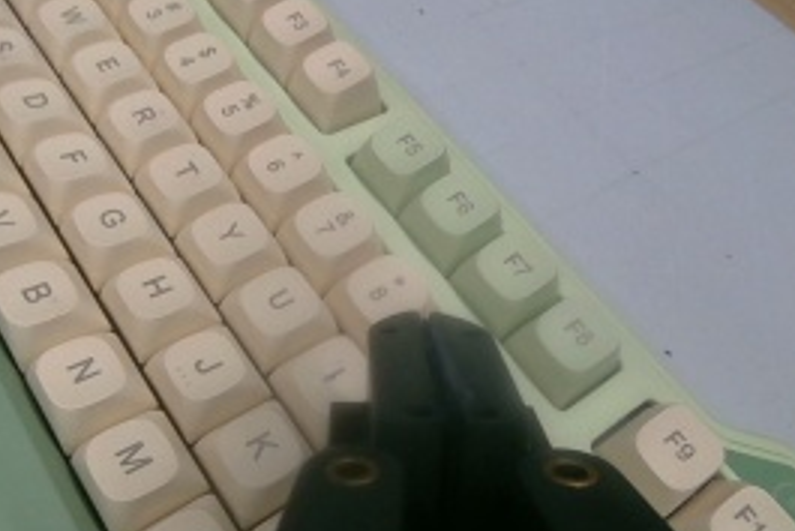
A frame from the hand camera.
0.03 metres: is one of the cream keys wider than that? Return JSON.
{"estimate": false}

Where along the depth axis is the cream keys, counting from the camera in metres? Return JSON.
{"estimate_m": 0.133}

